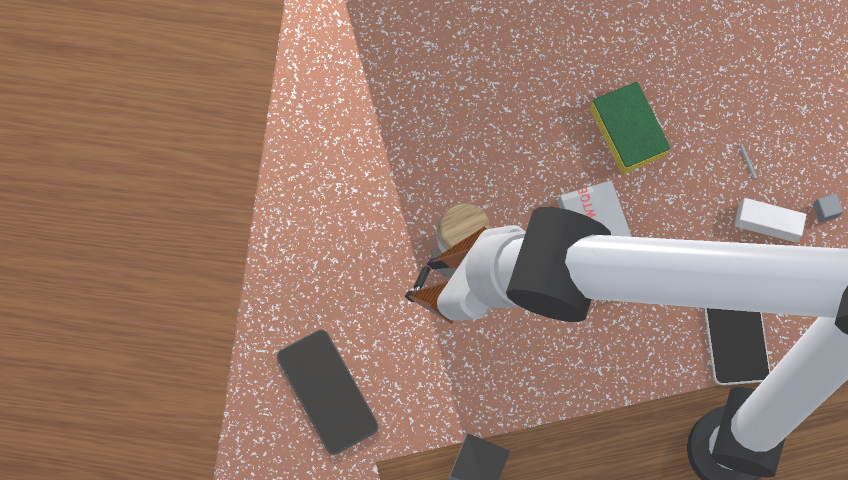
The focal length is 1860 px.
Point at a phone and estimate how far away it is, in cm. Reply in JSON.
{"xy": [327, 392], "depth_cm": 233.5}
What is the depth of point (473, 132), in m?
2.447
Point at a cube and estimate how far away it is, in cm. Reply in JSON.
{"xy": [828, 207], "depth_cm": 242.2}
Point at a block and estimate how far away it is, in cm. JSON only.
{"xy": [770, 220], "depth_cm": 240.4}
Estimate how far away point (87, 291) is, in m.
3.017
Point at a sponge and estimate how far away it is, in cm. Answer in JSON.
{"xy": [629, 127], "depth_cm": 242.4}
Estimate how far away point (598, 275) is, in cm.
170.5
